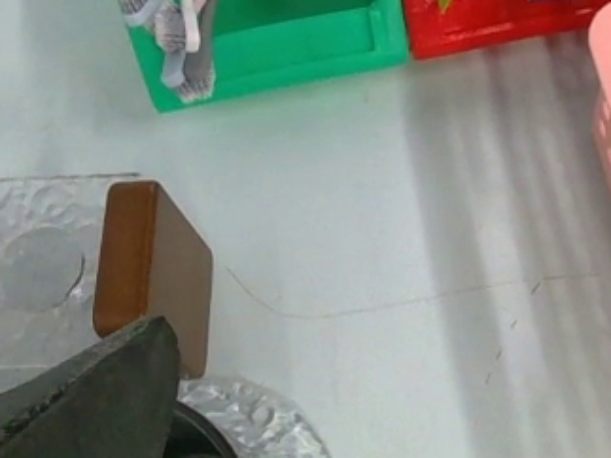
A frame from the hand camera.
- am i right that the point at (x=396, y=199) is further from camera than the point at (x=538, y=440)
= yes
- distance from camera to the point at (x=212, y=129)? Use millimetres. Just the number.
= 410
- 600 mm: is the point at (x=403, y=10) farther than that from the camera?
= no
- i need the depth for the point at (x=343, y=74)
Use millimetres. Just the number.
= 381
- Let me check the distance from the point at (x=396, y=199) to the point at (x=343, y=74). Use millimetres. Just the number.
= 63
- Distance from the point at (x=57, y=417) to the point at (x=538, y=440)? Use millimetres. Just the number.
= 260
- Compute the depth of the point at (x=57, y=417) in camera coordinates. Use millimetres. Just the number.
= 107
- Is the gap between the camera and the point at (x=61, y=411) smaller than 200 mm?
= yes
